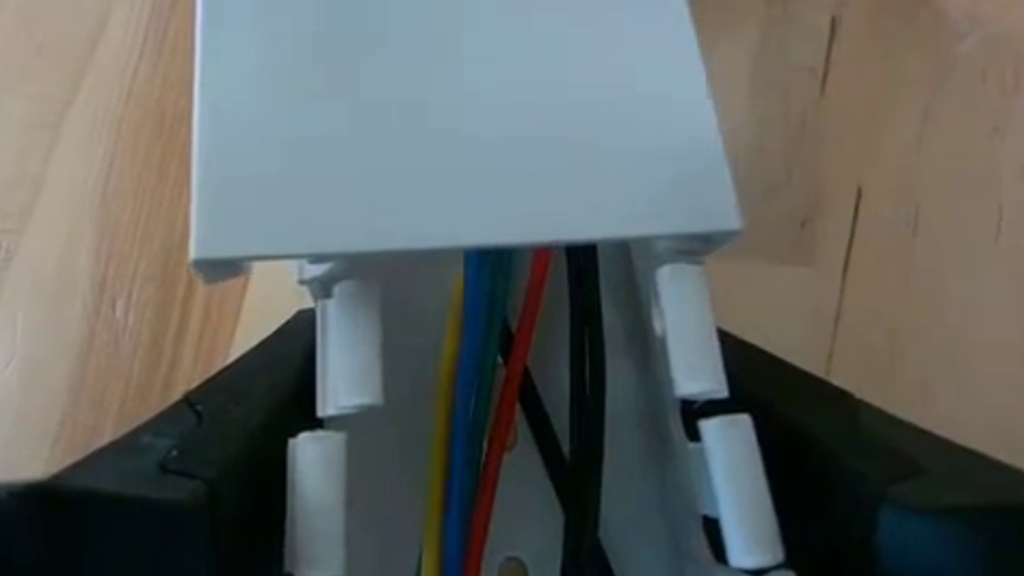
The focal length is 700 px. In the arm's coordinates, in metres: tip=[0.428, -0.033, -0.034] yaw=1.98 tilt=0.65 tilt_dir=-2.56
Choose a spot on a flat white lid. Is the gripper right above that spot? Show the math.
Flat white lid: at (429, 40)
Going straight down, the gripper lands at: (499, 341)
Offset right in the image ≈ -0.006 m
Offset up in the image ≈ 0.030 m
Image right, in the arm's axes = (cos(yaw), sin(yaw)) = (cos(1.98), sin(1.98)) = (-0.398, 0.917)
Image up, in the arm's axes = (-sin(yaw), cos(yaw)) = (-0.917, -0.398)
Move = offset right * image right + offset up * image up = -0.006 * (-0.398, 0.917) + 0.030 * (-0.917, -0.398) = (-0.025, -0.017) m
Target = tip + move = (0.428, -0.033) + (-0.025, -0.017) = (0.403, -0.050) m
Distance to move = sqrt((-0.025)^2 + (-0.017)^2) = 0.030 m
Lined up (within 0.02 m)? 0.030 >= 0.02, so no
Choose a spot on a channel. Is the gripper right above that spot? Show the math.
Channel: at (347, 354)
Going straight down, the gripper lands at: (499, 341)
Offset right in the image ≈ -0.015 m
Offset up in the image ≈ -0.005 m
Image right, in the arm's axes = (cos(yaw), sin(yaw)) = (cos(1.98), sin(1.98)) = (-0.398, 0.917)
Image up, in the arm's axes = (-sin(yaw), cos(yaw)) = (-0.917, -0.398)
Move = offset right * image right + offset up * image up = -0.015 * (-0.398, 0.917) + (-0.005) * (-0.917, -0.398) = (0.011, -0.012) m
Target = tip + move = (0.428, -0.033) + (0.011, -0.012) = (0.439, -0.045) m
Distance to move = sqrt(0.011^2 + (-0.012)^2) = 0.016 m
Lined up (within 0.02 m)? 0.016 < 0.02, so yes
